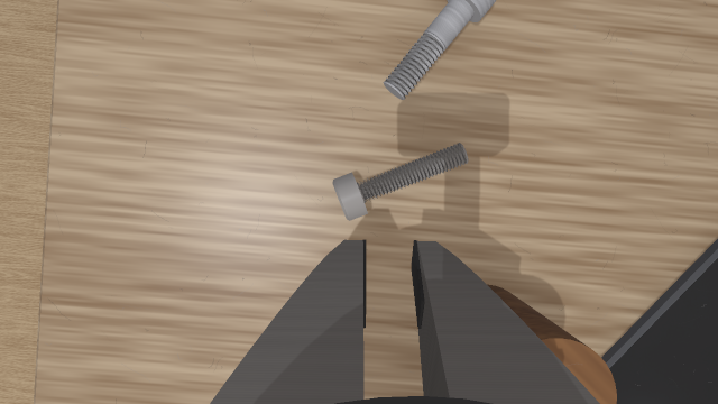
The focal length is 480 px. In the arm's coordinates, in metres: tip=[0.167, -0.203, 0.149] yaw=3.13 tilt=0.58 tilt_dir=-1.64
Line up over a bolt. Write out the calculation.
Bolt: pixel (395, 178)
Going straight down, the gripper lands at: (374, 230)
Gap right in the picture ≈ 0.008 m
Gap up in the picture ≈ 0.023 m
Picture right, in the arm's axes = (cos(yaw), sin(yaw)) = (cos(3.13), sin(3.13)) = (-1.000, 0.012)
Picture up, in the arm's axes = (-sin(yaw), cos(yaw)) = (-0.012, -1.000)
Move = gap right × picture right + gap up × picture up = 0.008 × (-1.000, 0.012) + 0.023 × (-0.012, -1.000) = (-0.008, -0.023) m
Goal = tip + move = (0.167, -0.203) + (-0.008, -0.023) = (0.159, -0.226) m
Length of the move = √((-0.008)² + (-0.023)²) = 0.024 m
Lined up already (within 0.02 m)? 0.024 ≥ 0.02, so no
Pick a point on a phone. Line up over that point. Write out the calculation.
Phone: pixel (673, 343)
Going straight down, the gripper lands at: (374, 230)
Gap right in the picture ≈ 0.135 m
Gap up in the picture ≈ -0.048 m
Picture right, in the arm's axes = (cos(yaw), sin(yaw)) = (cos(3.13), sin(3.13)) = (-1.000, 0.012)
Picture up, in the arm's axes = (-sin(yaw), cos(yaw)) = (-0.012, -1.000)
Move = gap right × picture right + gap up × picture up = 0.135 × (-1.000, 0.012) + (-0.048) × (-0.012, -1.000) = (-0.134, 0.050) m
Goal = tip + move = (0.167, -0.203) + (-0.134, 0.050) = (0.033, -0.153) m
Length of the move = √((-0.134)² + 0.050²) = 0.143 m
Lined up already (within 0.02 m)? 0.143 ≥ 0.02, so no
